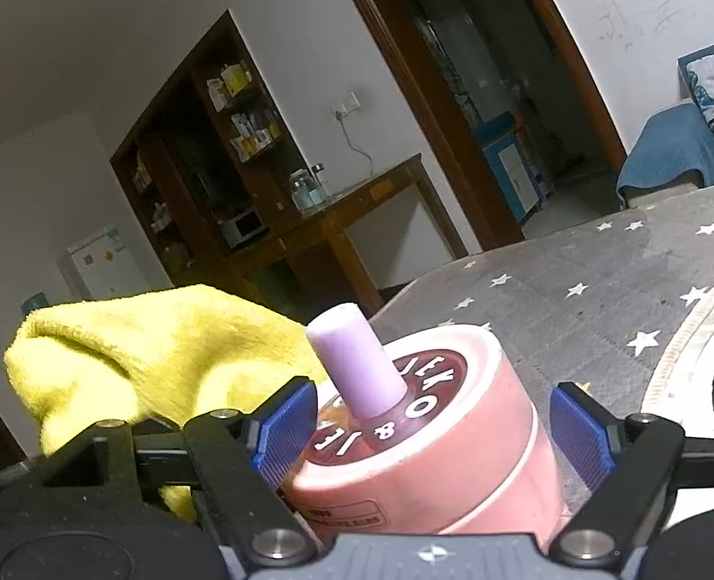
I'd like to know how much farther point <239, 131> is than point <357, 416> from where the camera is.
About 3.37 meters
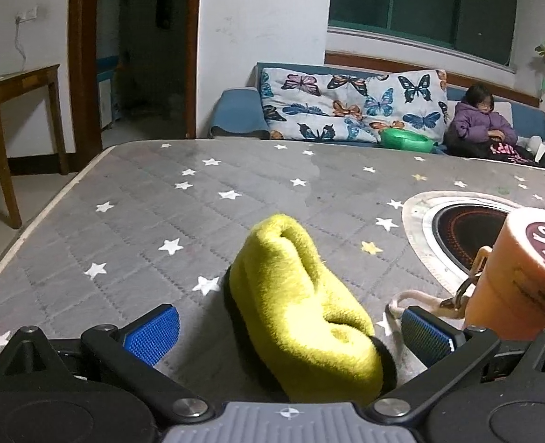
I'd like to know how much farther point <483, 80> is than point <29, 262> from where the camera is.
About 2.16 meters
